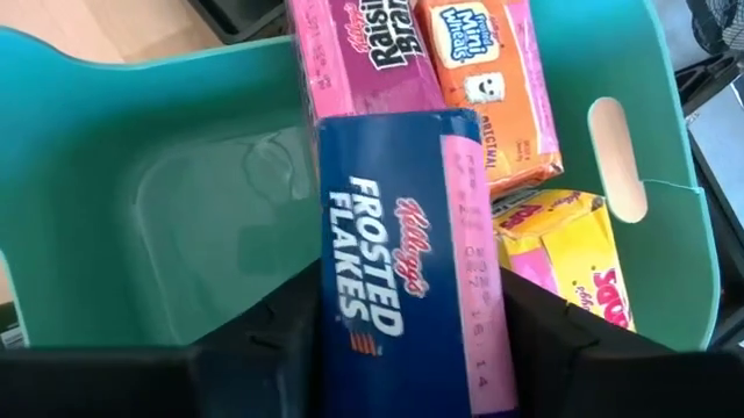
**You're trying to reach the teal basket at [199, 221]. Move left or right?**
The answer is left.

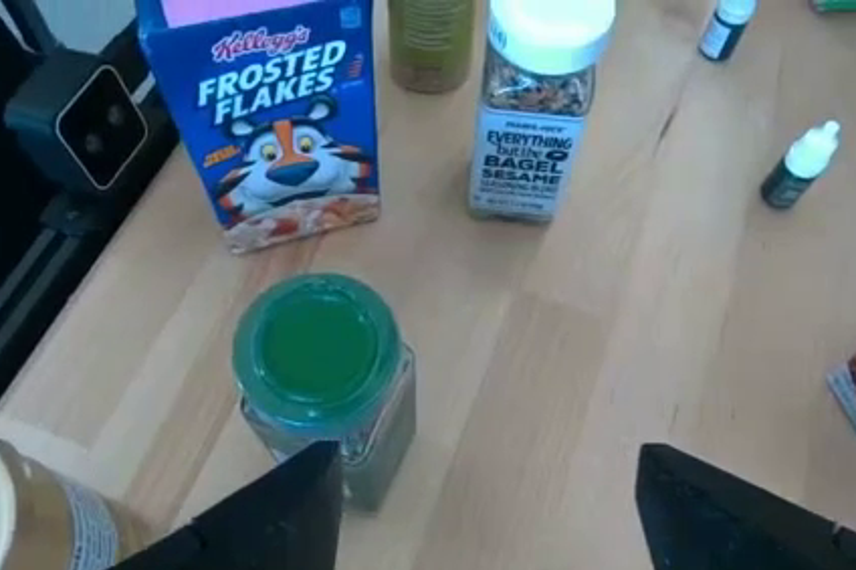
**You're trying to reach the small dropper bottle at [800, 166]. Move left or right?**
The answer is right.

